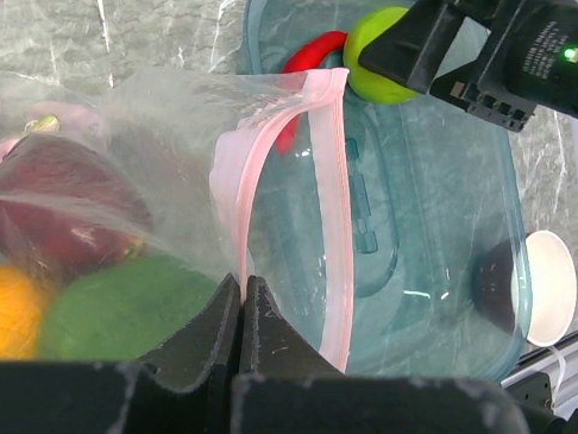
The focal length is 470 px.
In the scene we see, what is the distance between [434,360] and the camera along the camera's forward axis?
0.474m

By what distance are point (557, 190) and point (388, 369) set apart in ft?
1.169

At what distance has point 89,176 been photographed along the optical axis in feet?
0.874

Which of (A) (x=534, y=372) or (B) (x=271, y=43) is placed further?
(A) (x=534, y=372)

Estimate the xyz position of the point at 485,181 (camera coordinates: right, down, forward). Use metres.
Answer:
(0.221, -0.040, 0.534)

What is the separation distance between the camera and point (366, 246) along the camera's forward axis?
1.422 feet

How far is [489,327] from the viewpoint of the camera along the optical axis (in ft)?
1.708

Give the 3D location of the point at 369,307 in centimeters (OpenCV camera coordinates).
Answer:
(7.4, 8.4, 43.1)

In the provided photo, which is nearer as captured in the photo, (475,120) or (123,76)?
(123,76)

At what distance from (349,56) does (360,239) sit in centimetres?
15.9

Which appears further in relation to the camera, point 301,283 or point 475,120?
point 475,120

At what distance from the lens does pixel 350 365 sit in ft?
1.364

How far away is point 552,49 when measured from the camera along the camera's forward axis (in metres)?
0.267

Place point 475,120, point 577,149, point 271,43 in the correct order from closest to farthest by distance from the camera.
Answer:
point 271,43
point 475,120
point 577,149

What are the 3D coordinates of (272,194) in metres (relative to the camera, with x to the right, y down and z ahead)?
(-0.013, -0.018, 0.383)

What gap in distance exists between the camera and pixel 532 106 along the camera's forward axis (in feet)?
1.078

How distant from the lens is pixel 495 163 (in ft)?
1.789

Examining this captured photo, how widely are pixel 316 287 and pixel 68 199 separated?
220 millimetres

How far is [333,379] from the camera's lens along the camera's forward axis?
3.3cm

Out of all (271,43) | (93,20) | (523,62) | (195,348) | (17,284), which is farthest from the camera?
(271,43)

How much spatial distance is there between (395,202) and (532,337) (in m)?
0.194

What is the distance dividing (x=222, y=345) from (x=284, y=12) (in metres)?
0.368

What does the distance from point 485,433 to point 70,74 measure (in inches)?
13.15
